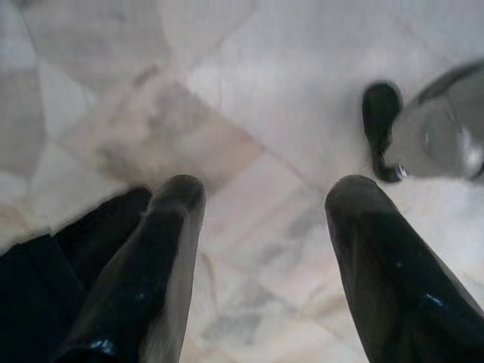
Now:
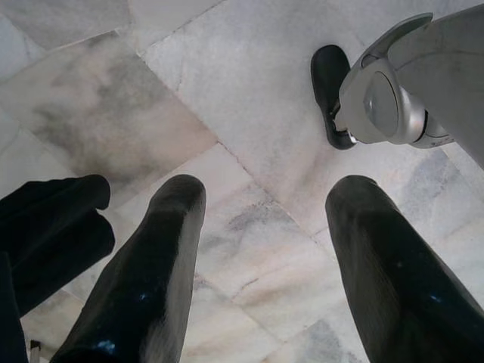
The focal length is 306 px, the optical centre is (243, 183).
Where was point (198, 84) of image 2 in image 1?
[238, 98]
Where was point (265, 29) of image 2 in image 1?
[293, 33]
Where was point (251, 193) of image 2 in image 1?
[305, 196]
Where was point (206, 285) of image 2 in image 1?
[274, 298]
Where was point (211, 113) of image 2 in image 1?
[254, 123]
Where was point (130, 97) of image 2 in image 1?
[177, 123]
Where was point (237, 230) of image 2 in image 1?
[297, 236]
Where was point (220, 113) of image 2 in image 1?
[263, 121]
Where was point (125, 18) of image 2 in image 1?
[165, 52]
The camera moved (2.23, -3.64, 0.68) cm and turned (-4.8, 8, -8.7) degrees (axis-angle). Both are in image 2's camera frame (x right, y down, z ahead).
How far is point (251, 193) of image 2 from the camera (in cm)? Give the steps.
Same point in image 1: (305, 196)
Lens distortion: small
Corrected for the turn = (305, 196) rotated by (4.8, -8, 8.7) degrees = (261, 176)
Disparity in y = 176 - 193 = -17 px
Pixels from centre = 176 - 183 = -7 px
Depth = (focal length * move down - pixels from centre * move ahead) / disparity = (306 * (-3.64) - (-7) * 0.68) / (-17) = (-1113.84 - (-4.76)) / (-17) = -1109.08 / (-17) = 65.2 cm
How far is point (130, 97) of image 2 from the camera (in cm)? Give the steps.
Same point in image 1: (177, 123)
Lens distortion: small
Corrected for the turn = (177, 123) rotated by (4.8, -8, 8.7) degrees = (141, 80)
Disparity in y = 80 - 97 = -17 px
Pixels from centre = 80 - 183 = -103 px
Depth = (focal length * move down - pixels from centre * move ahead) / disparity = (306 * (-3.64) - (-103) * 0.68) / (-17) = (-1113.84 - (-70.04)) / (-17) = -1043.8 / (-17) = 61.4 cm
